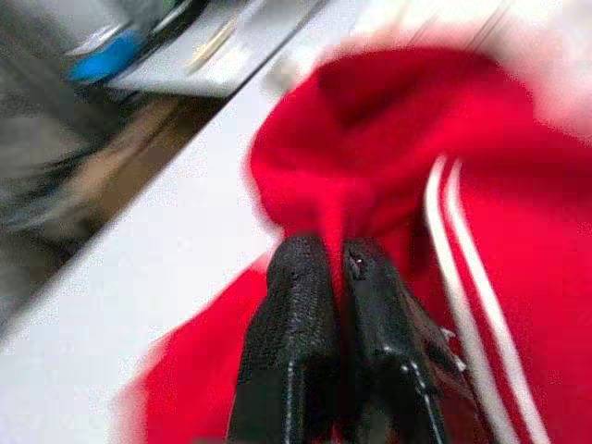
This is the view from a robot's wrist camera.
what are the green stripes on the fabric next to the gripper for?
the stripes there aren't green, they're white, and they look like trim on the fabric.
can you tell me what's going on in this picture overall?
a black two-fingered gripper is right up against a bunched red garment with white stripes, which is lying on a white surface. the picture is pretty blurry, and there's some clutter in the background, including something bright blue.
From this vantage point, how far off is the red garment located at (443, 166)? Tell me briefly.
4.2 inches, roughly.
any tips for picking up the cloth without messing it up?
pinch a raised fold gently and lift slowly so the fabric doesn't snag or slip.
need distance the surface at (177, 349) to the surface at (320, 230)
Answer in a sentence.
The distance is about 7.4 inches.
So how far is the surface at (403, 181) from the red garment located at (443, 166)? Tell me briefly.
Roughly 0.5 inches in a straight line.
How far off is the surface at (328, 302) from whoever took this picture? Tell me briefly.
About 2.6 inches.
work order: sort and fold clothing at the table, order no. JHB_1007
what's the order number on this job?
the order number is JHB_1007.
